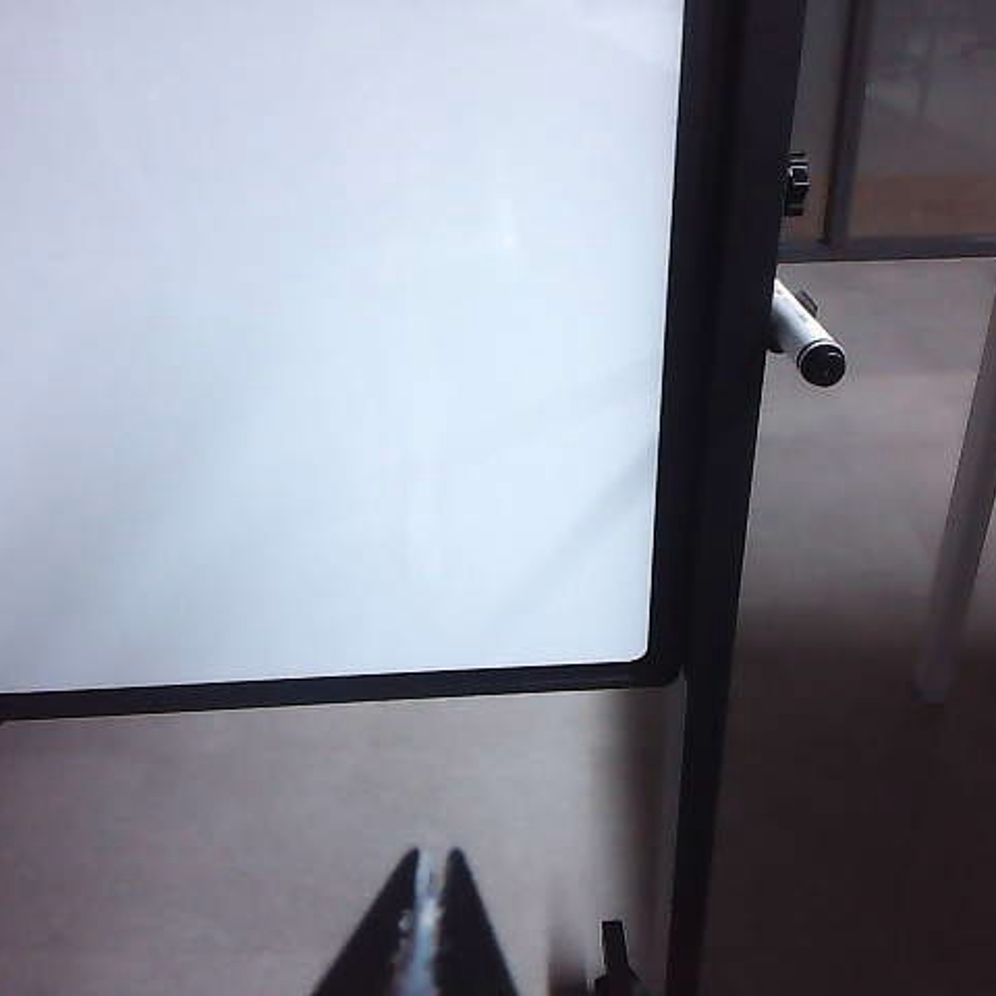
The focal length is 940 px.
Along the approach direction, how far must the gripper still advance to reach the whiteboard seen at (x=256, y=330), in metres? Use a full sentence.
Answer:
In the pointing direction, the distance still to close between the jaws and the whiteboard seen at (x=256, y=330) is 0.276 m.
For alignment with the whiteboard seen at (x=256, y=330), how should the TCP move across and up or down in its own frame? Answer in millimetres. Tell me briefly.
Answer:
It's 99 mm to the left and 53 mm down.
